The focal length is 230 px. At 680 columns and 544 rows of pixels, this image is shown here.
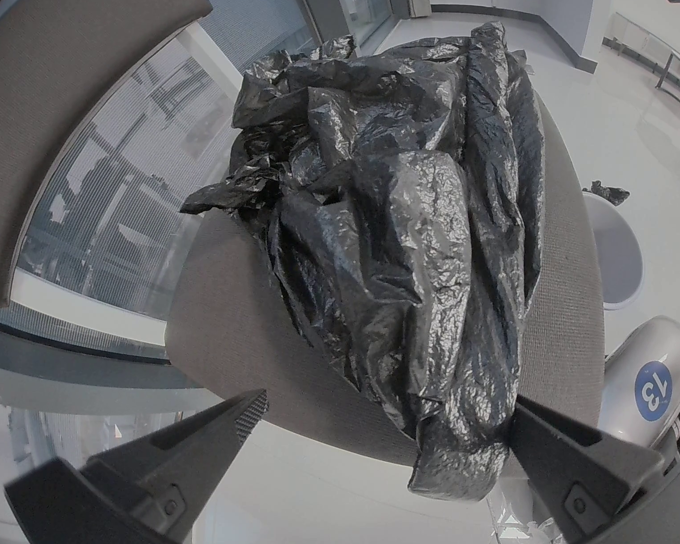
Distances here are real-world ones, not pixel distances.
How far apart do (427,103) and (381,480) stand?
673 millimetres

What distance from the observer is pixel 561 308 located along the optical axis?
0.09 meters

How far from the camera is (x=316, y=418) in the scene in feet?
0.41

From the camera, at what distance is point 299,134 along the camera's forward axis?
0.14 metres

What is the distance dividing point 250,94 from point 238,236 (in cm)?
11.6

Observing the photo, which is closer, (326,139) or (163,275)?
(326,139)

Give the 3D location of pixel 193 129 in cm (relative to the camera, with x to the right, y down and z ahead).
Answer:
(-43.2, -41.0, 54.6)

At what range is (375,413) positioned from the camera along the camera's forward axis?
0.374 ft

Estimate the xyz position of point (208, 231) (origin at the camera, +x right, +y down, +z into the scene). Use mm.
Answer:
(-134, -41, 219)

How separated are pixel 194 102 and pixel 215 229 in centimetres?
61.7

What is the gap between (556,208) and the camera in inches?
4.38

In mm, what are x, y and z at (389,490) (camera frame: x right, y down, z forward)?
(103, 524, 407)

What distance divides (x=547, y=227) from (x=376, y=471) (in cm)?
60.4

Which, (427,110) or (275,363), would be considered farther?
(275,363)

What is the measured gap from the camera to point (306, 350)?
0.457 feet

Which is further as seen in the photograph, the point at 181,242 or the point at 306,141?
the point at 181,242

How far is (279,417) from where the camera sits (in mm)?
135

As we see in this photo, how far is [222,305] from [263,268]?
1.86 inches

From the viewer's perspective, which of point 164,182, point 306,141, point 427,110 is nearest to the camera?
point 427,110

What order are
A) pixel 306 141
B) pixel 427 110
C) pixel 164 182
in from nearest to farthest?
pixel 427 110 < pixel 306 141 < pixel 164 182

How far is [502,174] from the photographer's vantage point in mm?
106

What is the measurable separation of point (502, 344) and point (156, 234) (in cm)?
73.5

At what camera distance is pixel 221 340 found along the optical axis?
0.17 m
